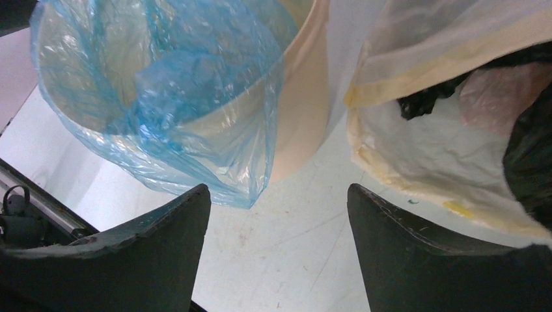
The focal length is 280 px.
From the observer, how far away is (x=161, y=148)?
0.575 feet

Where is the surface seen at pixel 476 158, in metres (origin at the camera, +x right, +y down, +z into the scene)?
(0.249, 0.003, 0.349)

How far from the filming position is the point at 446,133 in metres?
0.363

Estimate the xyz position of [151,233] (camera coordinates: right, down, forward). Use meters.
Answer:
(-0.038, 0.023, 0.083)

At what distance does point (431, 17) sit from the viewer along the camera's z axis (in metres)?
0.214

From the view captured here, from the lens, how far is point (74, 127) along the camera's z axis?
19.9 centimetres

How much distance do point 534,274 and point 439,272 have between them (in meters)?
0.022

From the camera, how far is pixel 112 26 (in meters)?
0.279

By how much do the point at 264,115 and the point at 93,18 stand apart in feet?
0.670

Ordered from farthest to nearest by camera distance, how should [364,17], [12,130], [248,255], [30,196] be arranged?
[12,130], [30,196], [364,17], [248,255]

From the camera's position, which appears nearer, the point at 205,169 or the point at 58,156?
the point at 205,169

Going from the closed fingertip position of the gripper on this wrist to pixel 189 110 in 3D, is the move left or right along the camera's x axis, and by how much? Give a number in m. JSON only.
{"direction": "left", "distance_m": 0.053}

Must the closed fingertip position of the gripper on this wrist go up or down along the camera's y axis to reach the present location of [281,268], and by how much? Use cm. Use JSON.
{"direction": "down", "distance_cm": 13.0}

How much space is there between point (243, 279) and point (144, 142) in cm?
26.7

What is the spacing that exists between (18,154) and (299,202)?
55.9 centimetres

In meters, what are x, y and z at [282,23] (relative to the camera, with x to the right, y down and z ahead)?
(0.004, -0.115, 0.242)

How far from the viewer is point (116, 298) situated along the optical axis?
0.065 m

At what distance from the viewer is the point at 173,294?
9.8 cm

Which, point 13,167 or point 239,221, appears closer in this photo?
point 239,221

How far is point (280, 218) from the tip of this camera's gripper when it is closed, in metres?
0.246

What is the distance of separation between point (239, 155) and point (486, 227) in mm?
310

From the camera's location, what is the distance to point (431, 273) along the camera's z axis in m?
0.067

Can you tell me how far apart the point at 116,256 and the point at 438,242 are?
0.260 ft

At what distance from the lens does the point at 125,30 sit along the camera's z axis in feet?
0.951

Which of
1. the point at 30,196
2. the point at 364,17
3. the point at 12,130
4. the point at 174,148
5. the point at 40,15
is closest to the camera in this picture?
the point at 174,148

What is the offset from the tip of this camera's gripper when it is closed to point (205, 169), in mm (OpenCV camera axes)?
(-48, -8, 42)

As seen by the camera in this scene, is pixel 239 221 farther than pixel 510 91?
Yes
